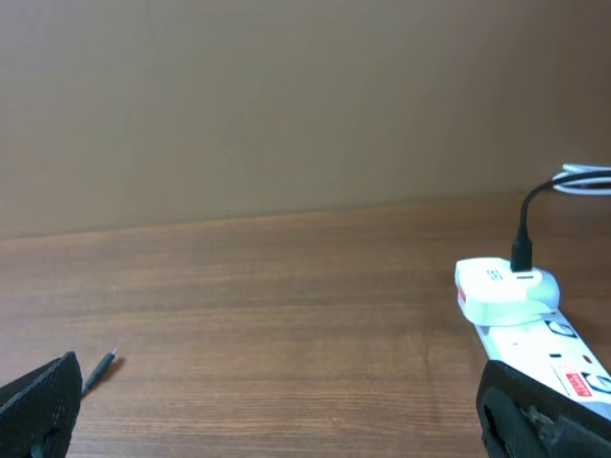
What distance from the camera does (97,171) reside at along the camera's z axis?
2.017 feet

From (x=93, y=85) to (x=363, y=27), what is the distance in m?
0.38

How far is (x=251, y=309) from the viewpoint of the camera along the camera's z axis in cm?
42.4

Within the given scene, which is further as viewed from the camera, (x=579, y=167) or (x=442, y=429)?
(x=579, y=167)

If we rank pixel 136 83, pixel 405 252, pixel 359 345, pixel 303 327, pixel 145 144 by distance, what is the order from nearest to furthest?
pixel 359 345
pixel 303 327
pixel 405 252
pixel 136 83
pixel 145 144

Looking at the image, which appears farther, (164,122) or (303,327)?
(164,122)

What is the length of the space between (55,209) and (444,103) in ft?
2.01

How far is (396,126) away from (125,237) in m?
0.43

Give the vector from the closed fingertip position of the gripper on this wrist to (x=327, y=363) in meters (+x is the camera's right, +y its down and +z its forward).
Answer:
(0.024, 0.078, 0.253)

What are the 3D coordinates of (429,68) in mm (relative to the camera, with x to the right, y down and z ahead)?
(159, -207, 539)

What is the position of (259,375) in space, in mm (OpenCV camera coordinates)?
(-39, 122, 342)

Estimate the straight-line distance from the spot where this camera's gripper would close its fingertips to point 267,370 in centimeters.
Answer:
26.6

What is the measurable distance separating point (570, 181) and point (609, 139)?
0.234 ft

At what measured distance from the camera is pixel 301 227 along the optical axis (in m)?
0.58

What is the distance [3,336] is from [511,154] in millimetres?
669

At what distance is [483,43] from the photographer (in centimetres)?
52.4

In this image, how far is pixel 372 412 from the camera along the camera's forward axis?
11.79 inches

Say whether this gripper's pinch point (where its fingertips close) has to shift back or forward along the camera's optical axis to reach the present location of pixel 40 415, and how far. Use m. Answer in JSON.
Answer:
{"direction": "back", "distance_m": 0.018}

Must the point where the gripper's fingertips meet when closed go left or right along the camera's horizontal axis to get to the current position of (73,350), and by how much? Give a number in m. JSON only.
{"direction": "left", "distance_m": 0.224}

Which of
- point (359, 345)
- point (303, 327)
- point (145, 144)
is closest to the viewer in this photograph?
point (359, 345)

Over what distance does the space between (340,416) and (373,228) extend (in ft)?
0.98

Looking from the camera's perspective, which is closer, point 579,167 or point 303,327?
point 303,327

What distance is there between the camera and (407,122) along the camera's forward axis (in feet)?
1.87

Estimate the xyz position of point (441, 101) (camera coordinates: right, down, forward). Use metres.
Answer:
(0.179, -0.169, 0.556)

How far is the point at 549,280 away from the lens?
12.89 inches

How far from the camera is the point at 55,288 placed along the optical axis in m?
0.51

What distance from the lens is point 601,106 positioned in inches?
21.65
